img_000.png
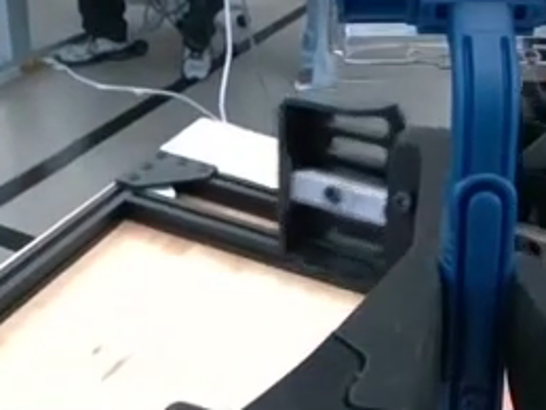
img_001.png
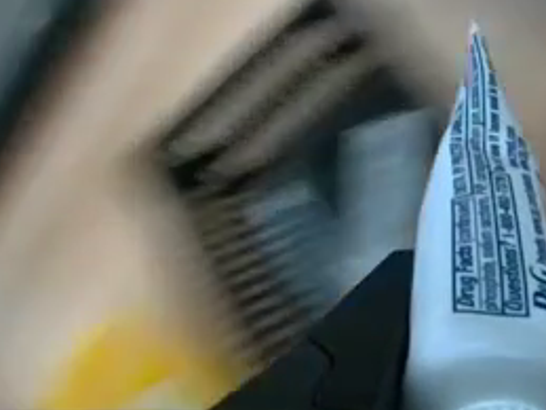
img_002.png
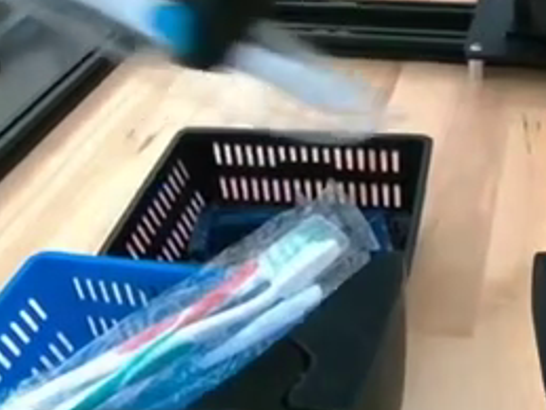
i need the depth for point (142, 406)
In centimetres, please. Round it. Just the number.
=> 31
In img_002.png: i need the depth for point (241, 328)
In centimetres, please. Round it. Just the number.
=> 30
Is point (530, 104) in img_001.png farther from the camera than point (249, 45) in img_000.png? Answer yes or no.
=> no
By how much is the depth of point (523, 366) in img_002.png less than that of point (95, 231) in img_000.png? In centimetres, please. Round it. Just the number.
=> 23
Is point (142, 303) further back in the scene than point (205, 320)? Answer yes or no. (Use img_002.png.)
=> yes
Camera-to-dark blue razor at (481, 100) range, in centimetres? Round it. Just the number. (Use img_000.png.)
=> 9
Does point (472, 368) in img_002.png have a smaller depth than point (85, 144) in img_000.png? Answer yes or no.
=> yes
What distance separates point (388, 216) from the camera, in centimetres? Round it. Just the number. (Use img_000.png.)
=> 18
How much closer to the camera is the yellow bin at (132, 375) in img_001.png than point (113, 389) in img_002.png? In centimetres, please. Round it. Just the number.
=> 4
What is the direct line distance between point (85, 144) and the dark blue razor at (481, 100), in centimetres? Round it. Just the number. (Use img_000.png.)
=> 230
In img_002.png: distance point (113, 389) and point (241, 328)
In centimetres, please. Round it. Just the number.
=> 6
